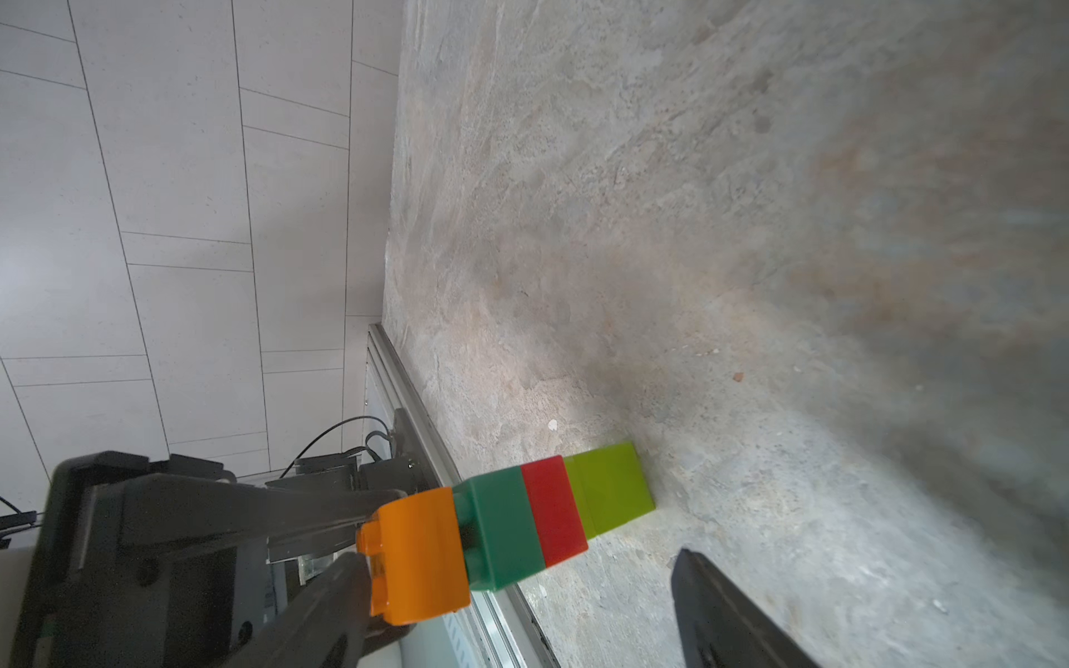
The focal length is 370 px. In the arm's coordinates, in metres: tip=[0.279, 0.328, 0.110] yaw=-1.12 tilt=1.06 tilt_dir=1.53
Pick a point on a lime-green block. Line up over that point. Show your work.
Lime-green block: pixel (607, 479)
Where the gripper would land: (728, 487)
Gap right in the image ~ -0.042 m
Gap up in the image ~ -0.005 m (as if seen from straight overhead; perspective puts the point's pixel above the landing spot)
Image right, in the arm's axes = (cos(yaw), sin(yaw)) = (cos(-1.12), sin(-1.12)) = (0.436, -0.900)
Image up, in the arm's axes = (-sin(yaw), cos(yaw)) = (0.900, 0.436)
Move = gap right * image right + gap up * image up = -0.042 * (0.436, -0.900) + (-0.005) * (0.900, 0.436) = (-0.023, 0.036) m
New position = tip + move = (0.279, 0.328) + (-0.023, 0.036) = (0.256, 0.364) m
Distance to move = sqrt((-0.023)**2 + 0.036**2) = 0.043 m
Already lined up (within 0.02 m)? 0.043 >= 0.02, so no
